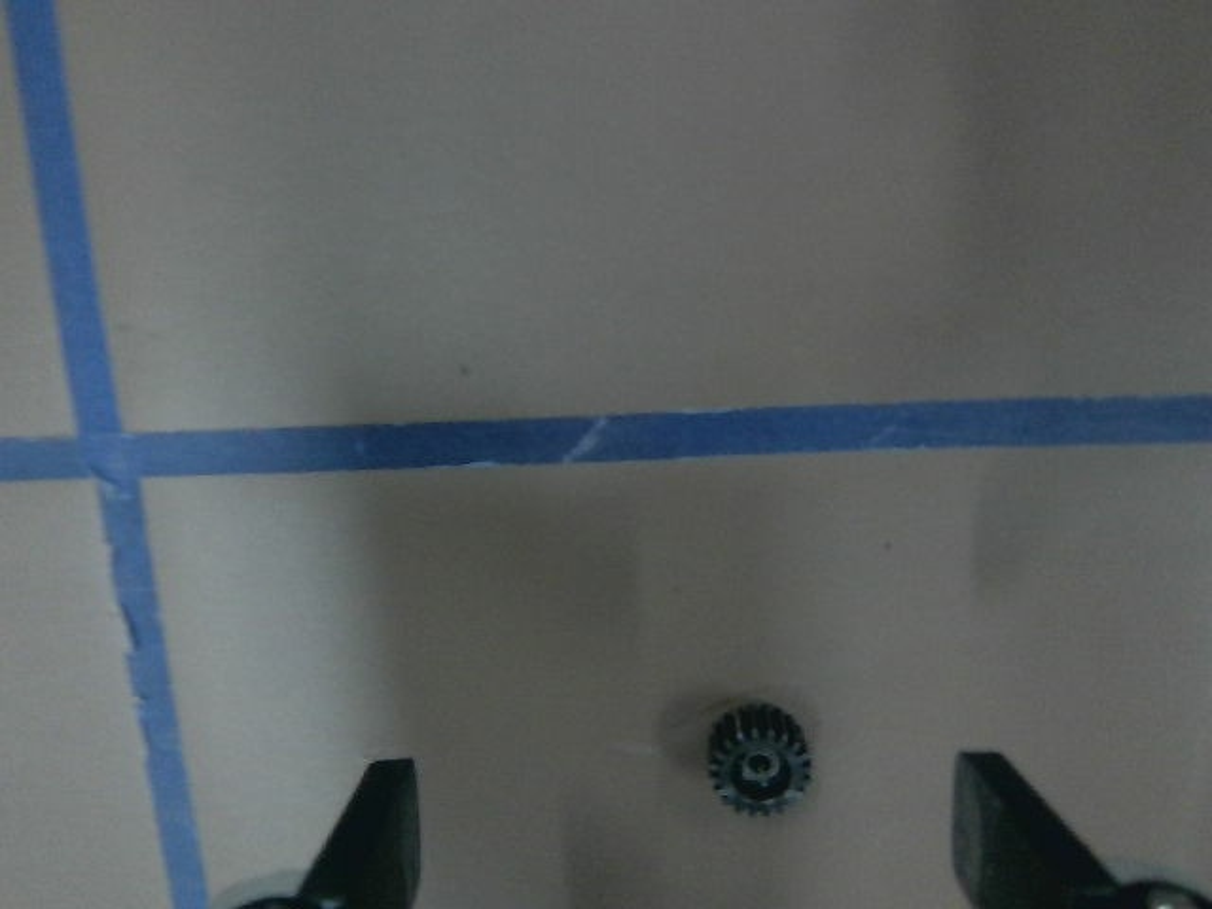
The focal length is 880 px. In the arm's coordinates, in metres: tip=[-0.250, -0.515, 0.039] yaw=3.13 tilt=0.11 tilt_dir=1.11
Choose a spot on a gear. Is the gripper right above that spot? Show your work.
Gear: pixel (760, 762)
Where the gripper would land: (675, 682)
Offset right in the image ≈ 0.019 m
Offset up in the image ≈ -0.017 m
Image right, in the arm's axes = (cos(yaw), sin(yaw)) = (cos(3.13), sin(3.13)) = (-1.000, 0.012)
Image up, in the arm's axes = (-sin(yaw), cos(yaw)) = (-0.012, -1.000)
Move = offset right × image right + offset up × image up = 0.019 × (-1.000, 0.012) + (-0.017) × (-0.012, -1.000) = (-0.019, 0.017) m
New position = tip + move = (-0.250, -0.515) + (-0.019, 0.017) = (-0.269, -0.498) m
Distance to move = √((-0.019)² + 0.017²) = 0.025 m
Lined up (within 0.02 m)? 0.025 ≥ 0.02, so no
